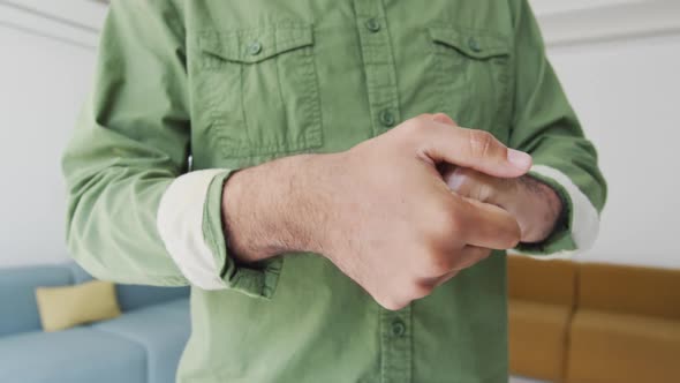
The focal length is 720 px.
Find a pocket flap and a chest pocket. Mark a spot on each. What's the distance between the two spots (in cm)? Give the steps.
Pocket flap: pixel (256, 42), depth ≈ 88.9 cm
Chest pocket: pixel (258, 91), depth ≈ 87.4 cm
Difference in the image plane ≈ 6.3 cm
Depth difference = 88.9 - 87.4 = 1.5 cm
Total distance = √(difference in the image plane² + depth difference²) = √(6.3² + 1.5²) = 6.5 cm
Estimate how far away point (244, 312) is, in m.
0.85
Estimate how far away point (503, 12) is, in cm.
100.1
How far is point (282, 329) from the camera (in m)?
0.84
